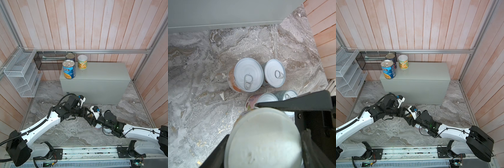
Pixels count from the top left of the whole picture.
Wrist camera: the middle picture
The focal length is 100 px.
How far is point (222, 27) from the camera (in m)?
0.263
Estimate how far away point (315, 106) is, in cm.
10.6
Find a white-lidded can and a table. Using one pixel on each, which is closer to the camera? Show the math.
White-lidded can: pixel (264, 138), depth ≈ 7.9 cm
Table: pixel (172, 98), depth ≈ 19.8 cm
Comparison: 7.9 < 19.8
Closer to the camera: white-lidded can
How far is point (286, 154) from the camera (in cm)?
8.0
